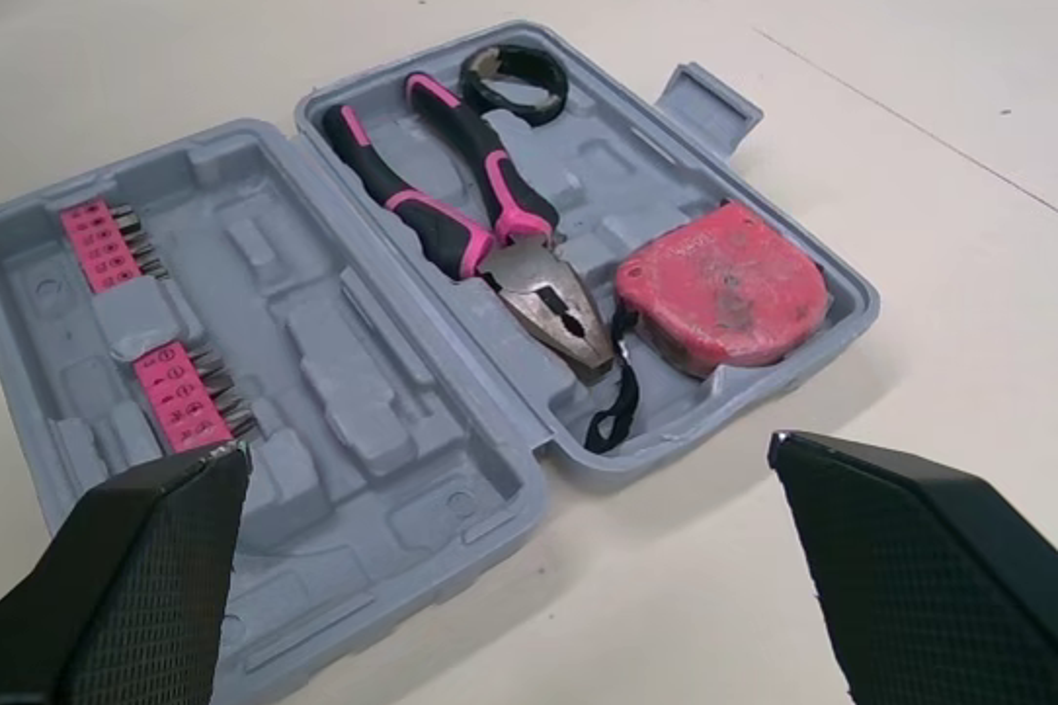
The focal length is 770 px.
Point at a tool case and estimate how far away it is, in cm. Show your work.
Position in the image: (405, 401)
Edges: (43, 507), (736, 96)
Apparent span = sqrt((736 - 43)**2 + (507 - 96)**2) = 806 px
Real span ~ 26.3 cm
Depth = focal length * real span / apparent span = 770 * 26.3 / 806 = 25.1 cm
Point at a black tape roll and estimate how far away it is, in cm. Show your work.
Position in the image: (500, 63)
Edges: (461, 70), (567, 94)
Apparent span = sqrt((567 - 461)**2 + (94 - 70)**2) = 109 px
Real span ~ 4.5 cm
Depth = focal length * real span / apparent span = 770 * 4.5 / 109 = 31.8 cm
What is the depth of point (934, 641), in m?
0.071
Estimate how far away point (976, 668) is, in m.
0.065
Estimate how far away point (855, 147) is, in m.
0.328
